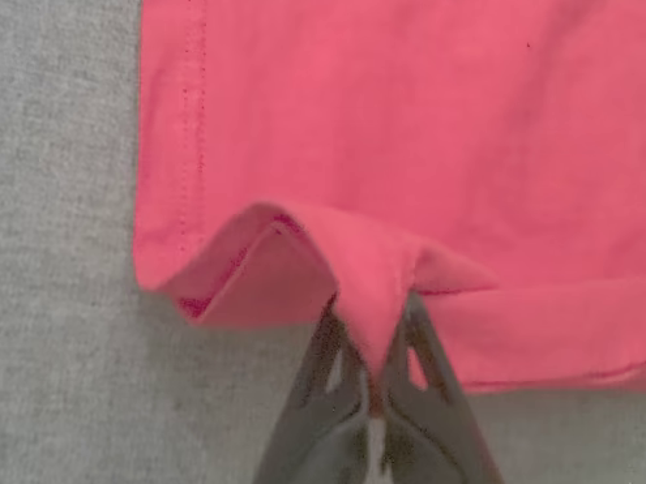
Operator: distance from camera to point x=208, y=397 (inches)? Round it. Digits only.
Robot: 7
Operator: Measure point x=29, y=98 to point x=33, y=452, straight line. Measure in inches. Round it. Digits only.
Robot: 3
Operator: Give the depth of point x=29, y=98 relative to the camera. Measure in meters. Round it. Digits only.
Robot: 0.16
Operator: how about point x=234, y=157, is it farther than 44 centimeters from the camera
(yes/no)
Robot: no
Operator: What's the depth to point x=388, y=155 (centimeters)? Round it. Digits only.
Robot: 20
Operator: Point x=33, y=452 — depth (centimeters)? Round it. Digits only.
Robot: 15
